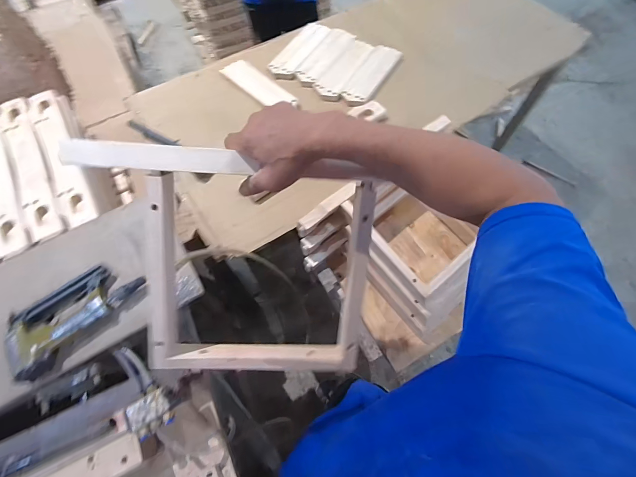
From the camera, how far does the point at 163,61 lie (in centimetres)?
218.5

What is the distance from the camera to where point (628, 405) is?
0.578ft

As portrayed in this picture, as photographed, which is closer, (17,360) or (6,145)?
(17,360)

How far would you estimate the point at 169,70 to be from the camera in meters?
2.17

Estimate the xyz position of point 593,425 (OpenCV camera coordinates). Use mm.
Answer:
(153, 104, 174)

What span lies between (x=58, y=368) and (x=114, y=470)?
212 mm

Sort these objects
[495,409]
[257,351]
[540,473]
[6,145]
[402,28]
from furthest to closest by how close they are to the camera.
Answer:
1. [402,28]
2. [6,145]
3. [257,351]
4. [495,409]
5. [540,473]

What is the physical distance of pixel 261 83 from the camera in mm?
1019

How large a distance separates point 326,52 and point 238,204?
0.64 metres

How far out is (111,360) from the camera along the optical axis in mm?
627

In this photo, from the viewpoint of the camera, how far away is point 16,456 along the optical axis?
0.56m

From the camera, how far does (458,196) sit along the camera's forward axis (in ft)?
1.06

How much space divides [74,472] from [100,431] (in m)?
0.08

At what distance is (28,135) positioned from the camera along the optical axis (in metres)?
0.81

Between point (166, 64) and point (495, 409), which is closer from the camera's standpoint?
point (495, 409)

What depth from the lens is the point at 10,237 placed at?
0.70 metres

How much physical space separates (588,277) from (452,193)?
0.13 meters

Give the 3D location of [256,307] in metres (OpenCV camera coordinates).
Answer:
(-0.297, 0.331, 1.501)

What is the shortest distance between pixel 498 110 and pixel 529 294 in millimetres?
2324

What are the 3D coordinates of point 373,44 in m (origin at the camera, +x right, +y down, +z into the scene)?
(0.199, -0.695, 1.122)

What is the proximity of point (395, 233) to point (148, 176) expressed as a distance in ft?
2.10

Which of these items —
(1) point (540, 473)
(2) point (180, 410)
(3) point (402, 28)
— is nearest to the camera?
(1) point (540, 473)

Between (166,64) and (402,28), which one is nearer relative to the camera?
(402,28)
